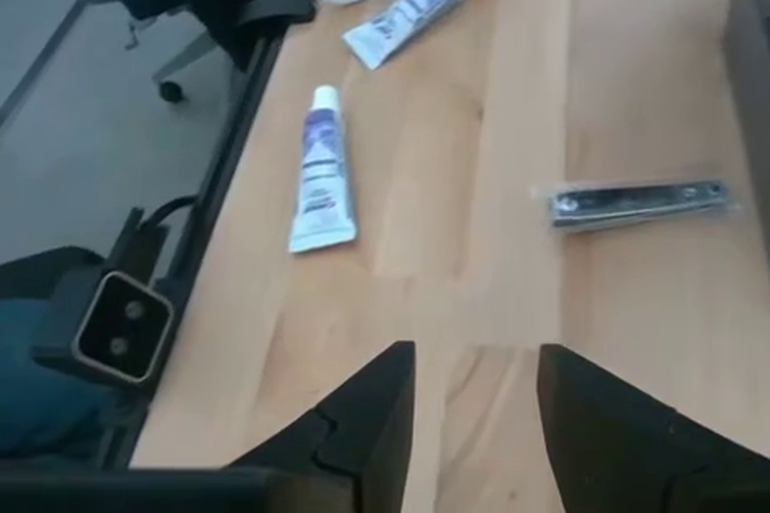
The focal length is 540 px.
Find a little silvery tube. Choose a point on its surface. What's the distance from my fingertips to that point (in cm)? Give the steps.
Where the fingertips would meet: at (487, 362), depth ≈ 10.9 cm
Little silvery tube: at (639, 203), depth ≈ 24.4 cm
Ahead = object depth − fingertip depth = 24.4 − 10.9 = 13.5 cm
Right of the fingertips ≈ 8.2 cm
Down from the fingertips ≈ -4.9 cm
Straight-line distance = √(ahead² + right² + down²) = √(13.5² + 8.2² + (-4.9)²) = 16.5 cm
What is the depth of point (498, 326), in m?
0.238
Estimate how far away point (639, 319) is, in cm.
22.6
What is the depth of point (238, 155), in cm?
32.7
